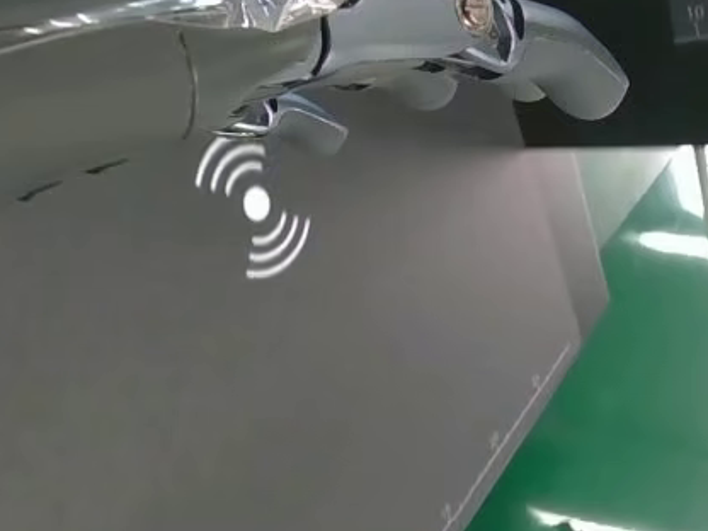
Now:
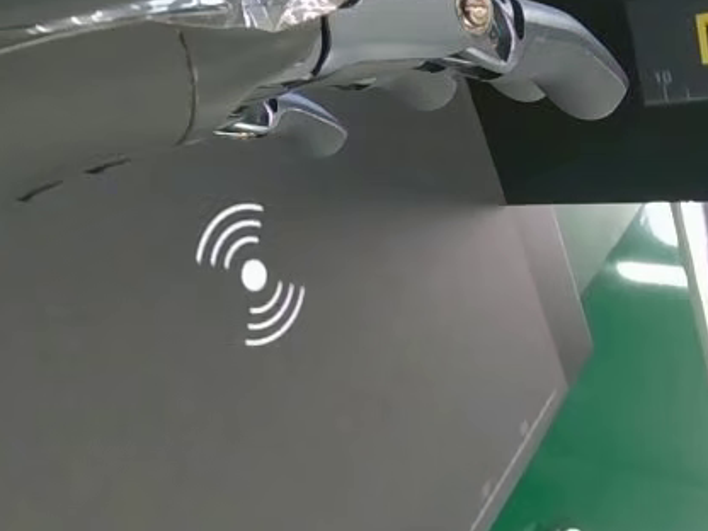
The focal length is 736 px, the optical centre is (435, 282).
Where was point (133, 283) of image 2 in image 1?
[128, 202]
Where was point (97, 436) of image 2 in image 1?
[87, 358]
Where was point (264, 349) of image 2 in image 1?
[265, 287]
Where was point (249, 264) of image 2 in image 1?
[251, 192]
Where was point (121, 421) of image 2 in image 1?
[113, 344]
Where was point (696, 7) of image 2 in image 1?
out of view
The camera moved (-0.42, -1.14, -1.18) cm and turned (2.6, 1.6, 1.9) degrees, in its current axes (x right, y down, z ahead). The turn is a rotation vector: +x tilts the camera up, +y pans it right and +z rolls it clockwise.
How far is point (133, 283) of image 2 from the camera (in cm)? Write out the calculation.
Match in image 1: (128, 202)
Lens distortion: small
Corrected for the turn = (128, 202) rotated by (-2.6, -1.6, -1.9) degrees = (103, 246)
Parallax in y = 246 - 283 = -37 px
Pixels from centre = 246 - 282 = -36 px
Depth = (focal length * move down - pixels from centre * move ahead) / parallax = (736 * (-1.14) - (-36) * (-1.18)) / (-37) = (-839.04 - 42.48) / (-37) = -881.52 / (-37) = 23.8 cm
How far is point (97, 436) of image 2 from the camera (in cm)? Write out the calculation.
Match in image 1: (87, 358)
Lens distortion: small
Corrected for the turn = (87, 358) rotated by (-2.6, -1.6, -1.9) degrees = (63, 405)
Parallax in x = 63 - 97 = -34 px
Pixels from centre = 63 - 435 = -372 px
Depth = (focal length * move right - pixels from centre * move ahead) / parallax = (736 * (-0.42) - (-372) * (-1.18)) / (-34) = (-309.12 - 438.96) / (-34) = -748.08 / (-34) = 22.0 cm
